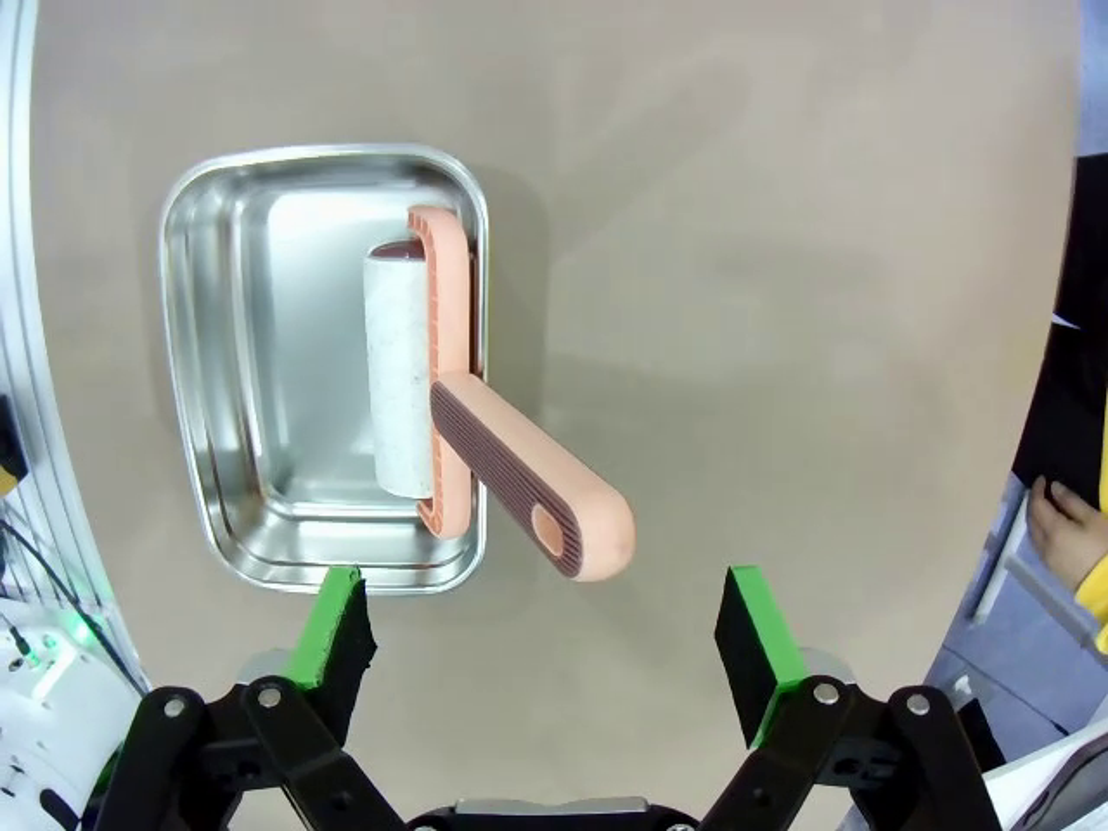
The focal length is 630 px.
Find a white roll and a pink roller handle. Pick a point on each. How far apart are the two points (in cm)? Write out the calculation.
White roll: at (393, 272), depth ≈ 22.4 cm
Pink roller handle: at (572, 511), depth ≈ 14.8 cm
Difference in the image plane ≈ 10.0 cm
Depth difference = 22.4 - 14.8 = 7.6 cm
Total distance = sqrt(difference in the image plane^2 + depth difference^2) = sqrt(10.0^2 + 7.6^2) = 12.6 cm
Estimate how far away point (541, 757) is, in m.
0.40
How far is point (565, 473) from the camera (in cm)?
15.8
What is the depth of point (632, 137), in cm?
25.6
